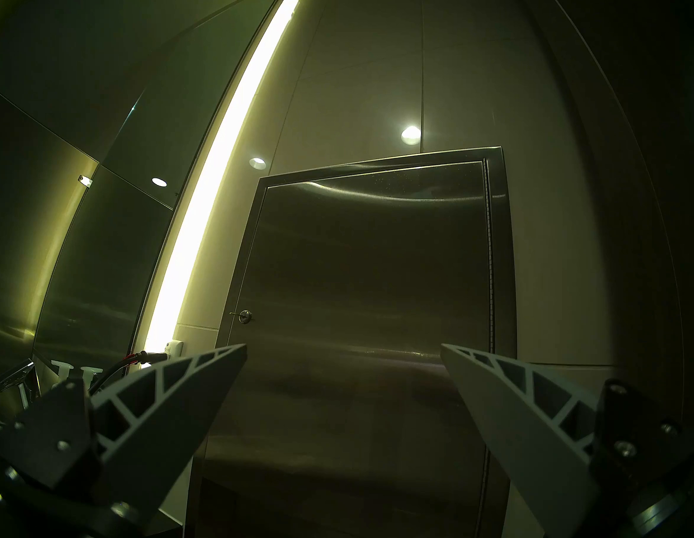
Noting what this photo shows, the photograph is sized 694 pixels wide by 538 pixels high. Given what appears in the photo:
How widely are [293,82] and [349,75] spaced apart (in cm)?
15.2

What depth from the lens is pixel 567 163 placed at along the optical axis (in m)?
0.361

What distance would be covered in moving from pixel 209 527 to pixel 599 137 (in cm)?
82.8

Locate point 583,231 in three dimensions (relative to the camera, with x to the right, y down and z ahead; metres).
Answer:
(0.299, -0.048, 0.326)

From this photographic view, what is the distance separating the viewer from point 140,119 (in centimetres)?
85.8

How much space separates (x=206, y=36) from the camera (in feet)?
3.030

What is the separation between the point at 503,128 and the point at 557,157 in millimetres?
94

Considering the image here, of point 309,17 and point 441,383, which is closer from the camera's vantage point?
point 441,383

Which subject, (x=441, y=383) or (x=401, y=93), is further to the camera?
(x=401, y=93)

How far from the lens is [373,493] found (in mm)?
306

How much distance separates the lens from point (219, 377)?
91 mm

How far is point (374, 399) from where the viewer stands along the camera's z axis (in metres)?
0.346

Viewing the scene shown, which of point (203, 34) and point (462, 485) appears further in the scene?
point (203, 34)

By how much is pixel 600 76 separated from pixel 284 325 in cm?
67.6

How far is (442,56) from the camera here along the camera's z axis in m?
0.515

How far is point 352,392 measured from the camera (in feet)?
1.174

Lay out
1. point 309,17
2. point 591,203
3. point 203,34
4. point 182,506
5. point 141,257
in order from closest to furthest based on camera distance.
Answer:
1. point 591,203
2. point 182,506
3. point 141,257
4. point 309,17
5. point 203,34

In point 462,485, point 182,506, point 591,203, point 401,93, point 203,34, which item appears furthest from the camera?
point 203,34

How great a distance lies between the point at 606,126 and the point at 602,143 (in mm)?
38

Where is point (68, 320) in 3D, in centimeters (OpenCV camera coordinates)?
(-74.9, 13.9, 64.4)

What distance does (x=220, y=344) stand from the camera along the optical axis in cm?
46.0

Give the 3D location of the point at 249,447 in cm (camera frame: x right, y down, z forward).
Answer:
(-13.9, 25.5, 38.0)

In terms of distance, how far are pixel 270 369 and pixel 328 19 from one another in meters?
0.908
